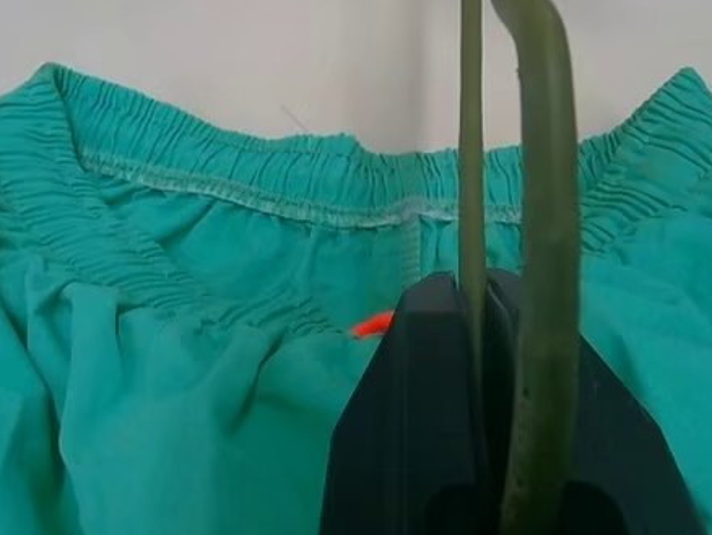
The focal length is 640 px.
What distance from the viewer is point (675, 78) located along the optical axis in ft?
0.541

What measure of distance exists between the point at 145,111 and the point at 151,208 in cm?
3.6

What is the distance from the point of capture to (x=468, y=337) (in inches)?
2.89

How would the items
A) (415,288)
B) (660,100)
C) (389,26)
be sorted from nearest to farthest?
(415,288), (660,100), (389,26)

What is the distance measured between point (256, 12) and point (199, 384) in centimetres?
16.8

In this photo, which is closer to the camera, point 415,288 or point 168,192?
point 415,288

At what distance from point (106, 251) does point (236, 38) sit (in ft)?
0.335

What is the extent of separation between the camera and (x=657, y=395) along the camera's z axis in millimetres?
106

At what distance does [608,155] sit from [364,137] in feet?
0.239

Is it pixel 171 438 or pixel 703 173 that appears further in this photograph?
pixel 703 173

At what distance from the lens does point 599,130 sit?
0.620 feet

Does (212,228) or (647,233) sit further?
(212,228)

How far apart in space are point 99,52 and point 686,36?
0.676 feet

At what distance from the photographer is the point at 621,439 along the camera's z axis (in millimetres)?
59

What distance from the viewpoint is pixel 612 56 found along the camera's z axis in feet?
0.676

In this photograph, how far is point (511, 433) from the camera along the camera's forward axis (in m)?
0.068

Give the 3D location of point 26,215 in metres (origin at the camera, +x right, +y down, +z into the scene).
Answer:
(-0.082, -0.013, 0.167)

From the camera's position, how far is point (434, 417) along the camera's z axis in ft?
0.205

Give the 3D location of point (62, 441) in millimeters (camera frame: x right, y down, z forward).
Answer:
(-52, 31, 121)

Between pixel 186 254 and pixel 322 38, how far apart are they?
98 millimetres

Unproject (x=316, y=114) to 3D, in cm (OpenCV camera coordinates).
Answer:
(-1.2, -4.9, 20.4)

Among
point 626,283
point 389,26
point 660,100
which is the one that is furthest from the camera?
point 389,26

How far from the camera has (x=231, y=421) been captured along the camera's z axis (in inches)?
4.28
